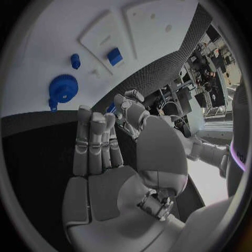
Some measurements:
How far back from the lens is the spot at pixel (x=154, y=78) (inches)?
Roughly 12.2in.
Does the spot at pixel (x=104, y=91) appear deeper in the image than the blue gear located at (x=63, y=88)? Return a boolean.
True
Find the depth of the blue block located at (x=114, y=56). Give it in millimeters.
Approximately 92mm.
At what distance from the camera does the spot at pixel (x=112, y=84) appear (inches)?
8.2in, roughly.
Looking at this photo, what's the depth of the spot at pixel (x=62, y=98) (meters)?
It's roughly 0.103m from the lens.
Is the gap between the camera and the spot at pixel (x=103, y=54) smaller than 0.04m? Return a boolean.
False
